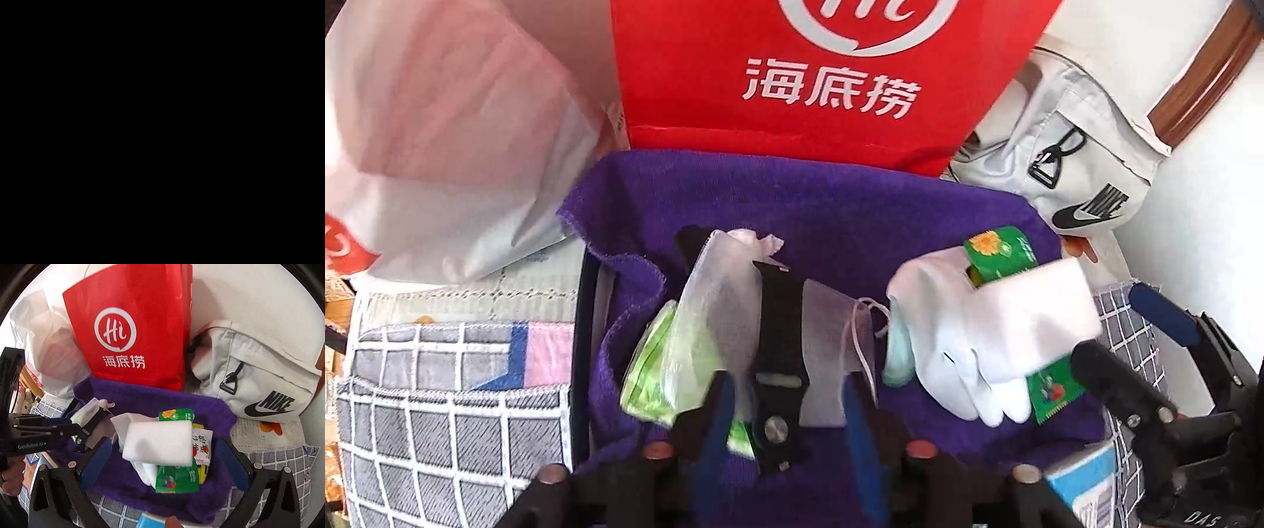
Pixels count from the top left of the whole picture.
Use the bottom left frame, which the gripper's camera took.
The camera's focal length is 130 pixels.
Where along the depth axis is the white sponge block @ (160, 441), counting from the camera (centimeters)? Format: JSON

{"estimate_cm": 13.3}

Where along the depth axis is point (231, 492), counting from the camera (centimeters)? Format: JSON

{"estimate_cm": 14.8}

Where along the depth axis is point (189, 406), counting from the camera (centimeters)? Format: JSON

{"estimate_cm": 23.9}

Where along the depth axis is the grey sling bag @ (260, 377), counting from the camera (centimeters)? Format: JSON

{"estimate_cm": 16.5}

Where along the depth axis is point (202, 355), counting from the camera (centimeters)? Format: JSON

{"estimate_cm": 22.5}

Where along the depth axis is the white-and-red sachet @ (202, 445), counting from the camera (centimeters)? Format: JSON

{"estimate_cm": 17.8}

